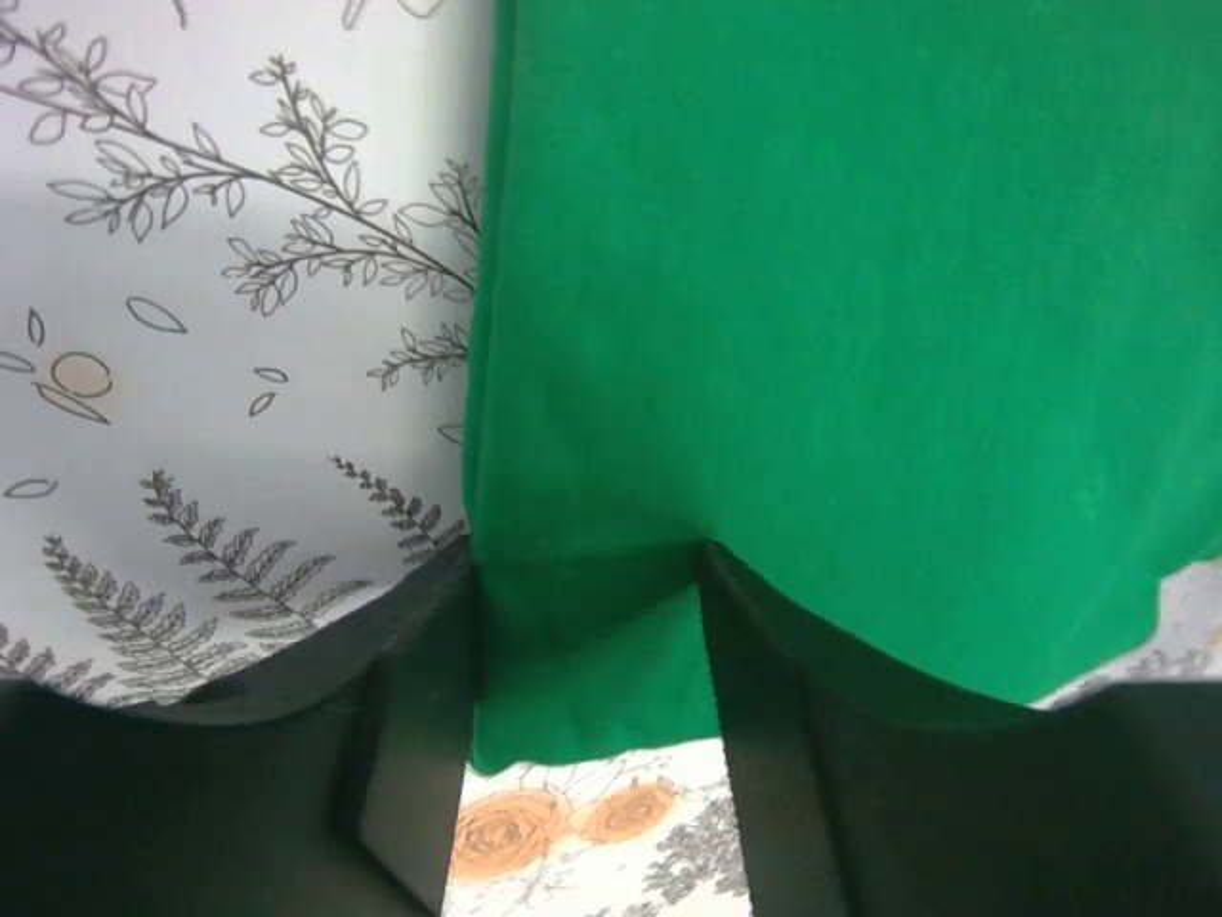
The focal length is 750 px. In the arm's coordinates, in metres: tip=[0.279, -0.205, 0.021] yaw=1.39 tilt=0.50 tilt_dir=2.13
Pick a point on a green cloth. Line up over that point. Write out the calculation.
Green cloth: pixel (850, 277)
Going straight down, the gripper lands at: (589, 556)
Gap right in the image ≈ 0.049 m
Gap up in the image ≈ 0.052 m
Image right, in the arm's axes = (cos(yaw), sin(yaw)) = (cos(1.39), sin(1.39)) = (0.180, 0.984)
Image up, in the arm's axes = (-sin(yaw), cos(yaw)) = (-0.984, 0.180)
Move = gap right × image right + gap up × image up = 0.049 × (0.180, 0.984) + 0.052 × (-0.984, 0.180) = (-0.042, 0.058) m
Goal = tip + move = (0.279, -0.205) + (-0.042, 0.058) = (0.237, -0.147) m
Distance to move = √((-0.042)² + 0.058²) = 0.072 m
Lined up already (within 0.02 m)? 0.072 ≥ 0.02, so no
